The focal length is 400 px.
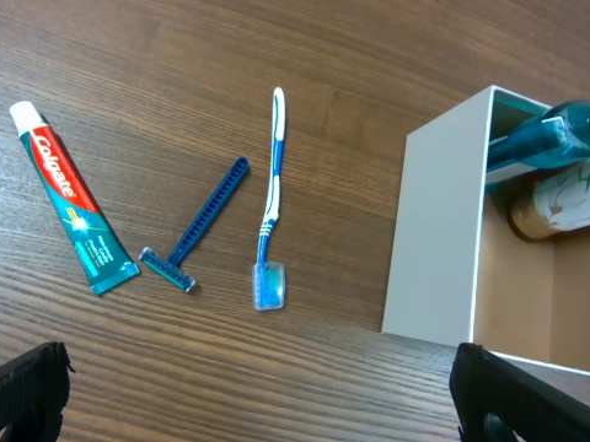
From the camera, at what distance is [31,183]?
0.272 meters

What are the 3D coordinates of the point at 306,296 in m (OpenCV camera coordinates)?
(0.009, 0.062, 0.327)

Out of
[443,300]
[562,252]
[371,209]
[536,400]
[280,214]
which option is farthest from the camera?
[562,252]

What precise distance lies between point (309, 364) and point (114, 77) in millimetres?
275

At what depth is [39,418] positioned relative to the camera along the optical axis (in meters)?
0.080

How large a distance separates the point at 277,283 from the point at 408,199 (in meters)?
0.137

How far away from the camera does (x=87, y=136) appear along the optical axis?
29.1 centimetres

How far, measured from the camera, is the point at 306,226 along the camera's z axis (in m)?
0.338

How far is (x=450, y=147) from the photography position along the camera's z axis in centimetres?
31.7

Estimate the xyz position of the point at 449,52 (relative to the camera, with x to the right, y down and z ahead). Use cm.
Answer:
(15.8, -17.4, 42.4)

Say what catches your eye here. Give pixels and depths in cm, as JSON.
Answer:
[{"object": "blue disposable razor", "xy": [197, 227], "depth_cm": 30.1}, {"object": "wooden table", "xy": [176, 62], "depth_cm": 32.4}, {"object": "Colgate toothpaste tube", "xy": [73, 195], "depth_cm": 26.7}, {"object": "blue mouthwash bottle", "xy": [563, 123], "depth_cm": 26.2}, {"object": "blue-and-white toothbrush", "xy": [271, 201], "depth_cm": 32.2}]

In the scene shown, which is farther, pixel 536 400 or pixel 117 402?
pixel 117 402

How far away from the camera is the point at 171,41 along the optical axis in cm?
32.6

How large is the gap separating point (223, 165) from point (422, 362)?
23.9 centimetres

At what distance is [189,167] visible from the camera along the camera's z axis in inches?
12.32

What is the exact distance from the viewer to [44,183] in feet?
0.869

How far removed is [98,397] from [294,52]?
1.058 ft

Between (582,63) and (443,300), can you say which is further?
(582,63)
